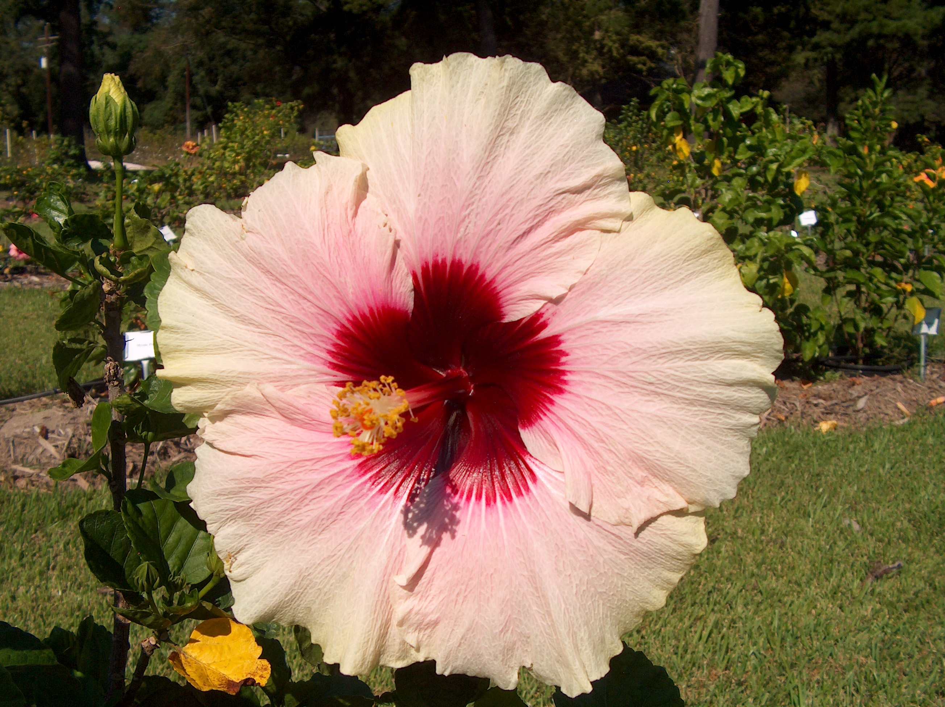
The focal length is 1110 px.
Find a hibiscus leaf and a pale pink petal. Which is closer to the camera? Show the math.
Hibiscus leaf: pixel (167, 536), depth: about 37.8 cm
Pale pink petal: pixel (658, 371), depth: about 31.4 cm
Comparison: 31.4 < 37.8
Closer to the camera: pale pink petal
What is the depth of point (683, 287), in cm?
31.4
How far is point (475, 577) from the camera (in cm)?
31.7
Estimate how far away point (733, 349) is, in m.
0.311
